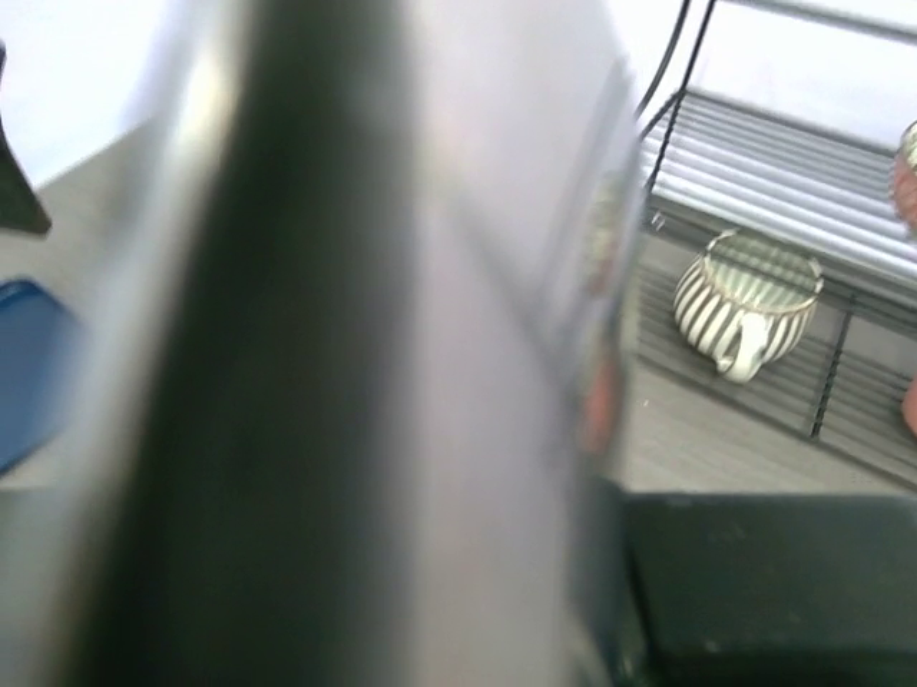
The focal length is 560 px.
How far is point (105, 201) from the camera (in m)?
0.60
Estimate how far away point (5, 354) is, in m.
0.48
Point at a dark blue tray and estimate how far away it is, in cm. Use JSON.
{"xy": [39, 332], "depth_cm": 49.0}
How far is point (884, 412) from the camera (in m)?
0.44
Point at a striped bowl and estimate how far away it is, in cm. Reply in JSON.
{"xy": [747, 296], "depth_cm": 40.5}
